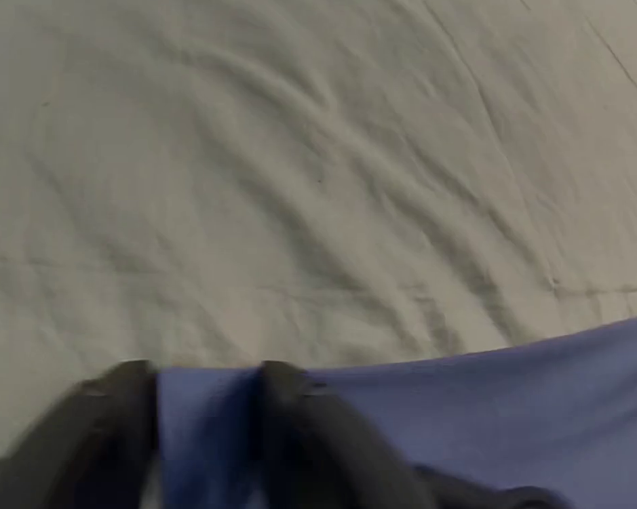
is the spot at (351, 217) closer than 8.8cm to the camera
A) Yes B) No
B)
is the spot at (261, 135) closer than 20cm to the camera
A) No B) Yes
B)
is the spot at (475, 69) closer than 10cm to the camera
A) Yes B) No
B)
is the spot at (186, 67) closer than 9cm to the camera
A) Yes B) No
B)
is the spot at (347, 68) closer than 30cm to the camera
A) Yes B) No
A)
